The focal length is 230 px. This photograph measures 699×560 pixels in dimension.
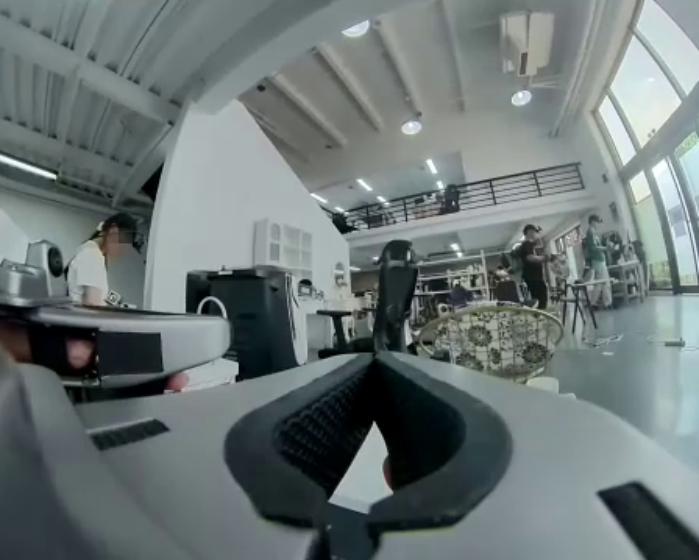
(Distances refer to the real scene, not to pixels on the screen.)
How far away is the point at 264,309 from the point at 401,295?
0.937 m

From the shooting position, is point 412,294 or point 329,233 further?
point 329,233

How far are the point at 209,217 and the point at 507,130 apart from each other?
6.595 metres

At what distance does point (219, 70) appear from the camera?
47.90 inches

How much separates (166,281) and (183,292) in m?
0.145

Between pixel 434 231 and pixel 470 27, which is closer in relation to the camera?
pixel 470 27

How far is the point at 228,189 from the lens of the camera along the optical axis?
2706mm

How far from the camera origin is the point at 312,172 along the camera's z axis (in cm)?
680.4

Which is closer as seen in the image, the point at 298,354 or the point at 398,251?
the point at 398,251

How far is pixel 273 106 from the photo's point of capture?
4856 millimetres

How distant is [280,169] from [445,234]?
4.203 m

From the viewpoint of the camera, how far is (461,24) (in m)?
2.498

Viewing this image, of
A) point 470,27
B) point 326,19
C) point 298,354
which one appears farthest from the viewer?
point 470,27

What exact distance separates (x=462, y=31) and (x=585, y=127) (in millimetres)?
3426

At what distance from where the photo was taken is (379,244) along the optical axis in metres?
6.446

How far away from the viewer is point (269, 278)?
5.516ft

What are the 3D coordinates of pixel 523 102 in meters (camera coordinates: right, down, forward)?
(3.824, -3.829, 3.415)

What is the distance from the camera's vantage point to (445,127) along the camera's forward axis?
5.010 meters

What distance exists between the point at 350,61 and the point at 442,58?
2.081 metres

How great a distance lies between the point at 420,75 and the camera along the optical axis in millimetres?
3992

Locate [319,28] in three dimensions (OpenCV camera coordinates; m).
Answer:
(-0.230, -1.429, 0.904)

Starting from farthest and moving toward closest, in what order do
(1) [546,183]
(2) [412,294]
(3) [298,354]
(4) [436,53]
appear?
(1) [546,183] → (4) [436,53] → (3) [298,354] → (2) [412,294]

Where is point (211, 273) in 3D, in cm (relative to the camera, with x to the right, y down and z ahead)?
(-102.0, -2.0, 165.3)
